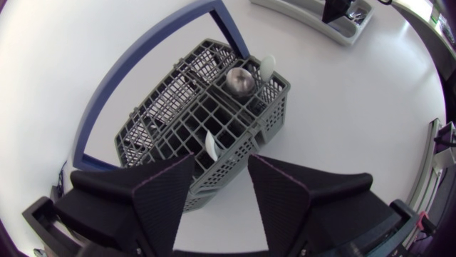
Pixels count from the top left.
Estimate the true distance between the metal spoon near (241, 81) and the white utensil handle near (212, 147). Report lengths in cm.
6.6 cm
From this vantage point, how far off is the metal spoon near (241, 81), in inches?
5.9 in
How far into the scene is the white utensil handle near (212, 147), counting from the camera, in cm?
13.5 cm
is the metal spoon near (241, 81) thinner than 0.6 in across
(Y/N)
N
